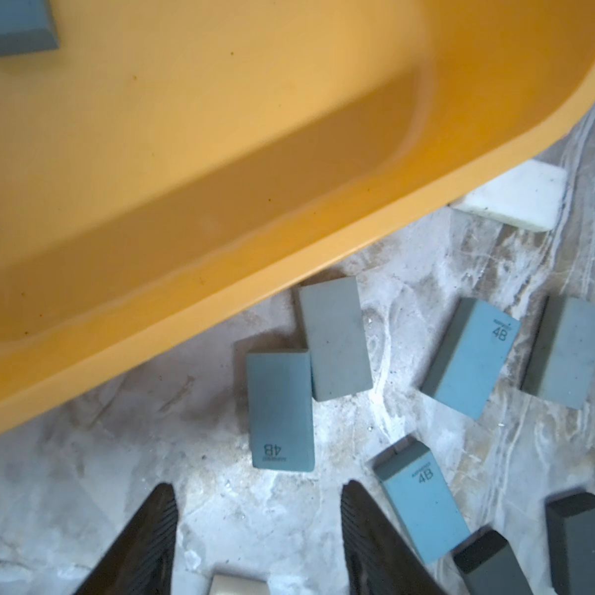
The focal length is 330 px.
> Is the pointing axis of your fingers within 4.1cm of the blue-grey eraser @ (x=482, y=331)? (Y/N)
N
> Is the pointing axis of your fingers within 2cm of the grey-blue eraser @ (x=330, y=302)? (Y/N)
N
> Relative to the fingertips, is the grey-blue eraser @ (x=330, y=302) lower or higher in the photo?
higher
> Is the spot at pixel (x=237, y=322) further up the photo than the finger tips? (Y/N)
Y
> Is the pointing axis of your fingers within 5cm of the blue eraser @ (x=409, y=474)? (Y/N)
N
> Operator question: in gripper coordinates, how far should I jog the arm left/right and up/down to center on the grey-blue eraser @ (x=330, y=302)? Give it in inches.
1.1 right, 1.2 up
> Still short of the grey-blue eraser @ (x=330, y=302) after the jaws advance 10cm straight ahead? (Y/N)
N
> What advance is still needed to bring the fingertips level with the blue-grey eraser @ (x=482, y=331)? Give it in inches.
2.3
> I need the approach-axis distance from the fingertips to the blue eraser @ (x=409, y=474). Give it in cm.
3.4
